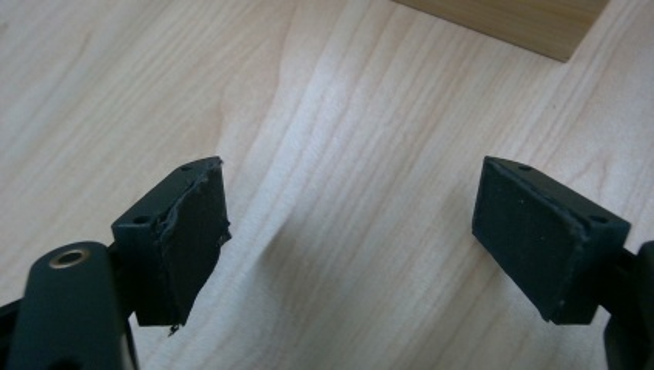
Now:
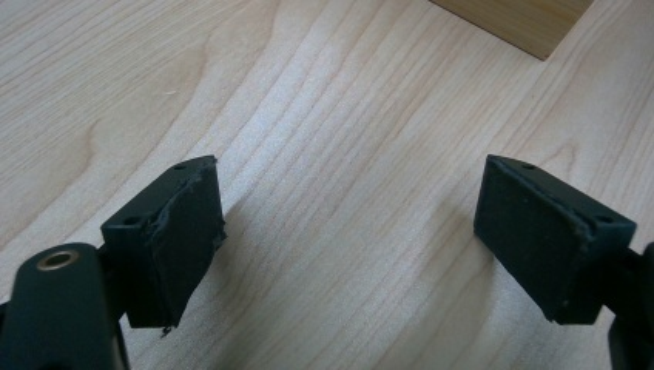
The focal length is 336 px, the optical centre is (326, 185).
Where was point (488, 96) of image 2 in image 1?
[503, 114]
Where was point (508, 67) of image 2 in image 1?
[524, 76]
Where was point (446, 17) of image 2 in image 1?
[452, 30]
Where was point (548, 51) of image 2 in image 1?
[568, 53]
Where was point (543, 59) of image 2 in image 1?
[565, 61]
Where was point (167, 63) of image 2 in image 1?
[189, 127]
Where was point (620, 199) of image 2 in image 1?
out of view
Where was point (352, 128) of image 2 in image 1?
[363, 170]
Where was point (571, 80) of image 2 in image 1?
[599, 81]
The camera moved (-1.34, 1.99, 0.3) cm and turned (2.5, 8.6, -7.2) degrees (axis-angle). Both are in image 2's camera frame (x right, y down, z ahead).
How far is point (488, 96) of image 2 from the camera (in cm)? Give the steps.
In image 1: (503, 114)
Lens distortion: small
Without the rotation = (503, 114) rotated by (-2.5, -8.6, 7.2) degrees = (448, 151)
Parallax in y = 151 − 96 = 55 px
Pixels from centre = 151 − 185 = -34 px
Depth = (focal length × move down − pixels from centre × move ahead) / parallax = (336 × 1.99 − (-34) × 0.3) / 55 = (668.64 − (-10.2)) / 55 = 678.84 / 55 = 12.3 cm
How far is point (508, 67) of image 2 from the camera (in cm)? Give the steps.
In image 1: (524, 76)
Lens distortion: small
Without the rotation = (524, 76) rotated by (-2.5, -8.6, 7.2) degrees = (469, 120)
Parallax in y = 120 − 67 = 53 px
Pixels from centre = 120 − 185 = -65 px
Depth = (focal length × move down − pixels from centre × move ahead) / parallax = (336 × 1.99 − (-65) × 0.3) / 53 = (668.64 − (-19.5)) / 53 = 688.14 / 53 = 13.0 cm
